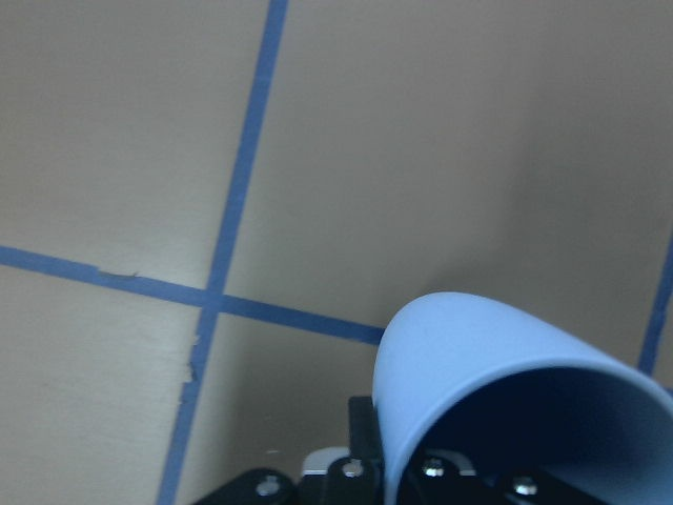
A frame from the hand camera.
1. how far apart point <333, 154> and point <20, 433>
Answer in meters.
0.231
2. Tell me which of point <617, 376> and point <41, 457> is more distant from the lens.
point <41, 457>
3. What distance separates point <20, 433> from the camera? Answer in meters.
0.268
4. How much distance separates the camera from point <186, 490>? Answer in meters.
0.269
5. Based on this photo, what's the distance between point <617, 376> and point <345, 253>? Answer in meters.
0.152
